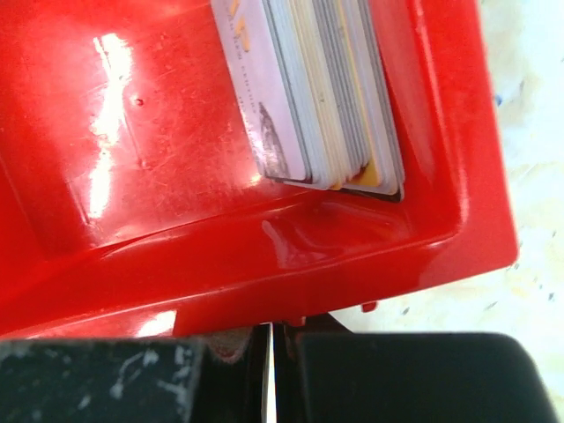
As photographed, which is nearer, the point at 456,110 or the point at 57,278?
the point at 456,110

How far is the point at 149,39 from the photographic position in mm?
133

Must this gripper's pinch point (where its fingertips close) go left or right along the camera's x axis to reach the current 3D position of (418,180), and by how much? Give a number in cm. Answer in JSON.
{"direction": "right", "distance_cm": 3.3}

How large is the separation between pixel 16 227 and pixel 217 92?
0.094 m

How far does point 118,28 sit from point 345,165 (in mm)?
99

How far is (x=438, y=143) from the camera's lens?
0.240 feet

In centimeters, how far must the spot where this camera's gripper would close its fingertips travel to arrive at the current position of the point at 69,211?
8.3

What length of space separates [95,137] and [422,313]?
0.468 feet

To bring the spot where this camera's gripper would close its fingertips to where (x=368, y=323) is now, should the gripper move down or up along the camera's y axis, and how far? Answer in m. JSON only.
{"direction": "down", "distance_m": 0.024}

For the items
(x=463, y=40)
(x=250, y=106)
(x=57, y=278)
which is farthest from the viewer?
(x=57, y=278)

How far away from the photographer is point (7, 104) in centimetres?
14.3

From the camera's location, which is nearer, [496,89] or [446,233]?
[446,233]

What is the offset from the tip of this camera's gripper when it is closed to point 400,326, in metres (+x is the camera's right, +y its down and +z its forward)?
(0.051, 0.025, 0.003)

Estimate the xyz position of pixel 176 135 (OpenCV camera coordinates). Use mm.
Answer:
(-38, -28, 139)

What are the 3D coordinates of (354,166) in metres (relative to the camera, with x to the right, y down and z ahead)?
(0.018, -0.011, 0.093)

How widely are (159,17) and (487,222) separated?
0.122 meters

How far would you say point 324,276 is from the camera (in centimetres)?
7.8

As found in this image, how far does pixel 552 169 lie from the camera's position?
0.133m

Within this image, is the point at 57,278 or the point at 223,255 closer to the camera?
the point at 223,255

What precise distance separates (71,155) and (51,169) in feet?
0.034

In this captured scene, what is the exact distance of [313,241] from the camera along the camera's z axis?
93 mm

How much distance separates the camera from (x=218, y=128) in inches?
5.40

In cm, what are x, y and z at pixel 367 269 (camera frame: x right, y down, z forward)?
(1.7, 1.2, 7.7)

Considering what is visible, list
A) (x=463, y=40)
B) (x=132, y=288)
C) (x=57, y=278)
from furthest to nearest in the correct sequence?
1. (x=57, y=278)
2. (x=132, y=288)
3. (x=463, y=40)

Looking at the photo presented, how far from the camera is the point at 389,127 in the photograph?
89mm

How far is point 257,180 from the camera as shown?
13.9 centimetres

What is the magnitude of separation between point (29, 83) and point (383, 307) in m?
0.159
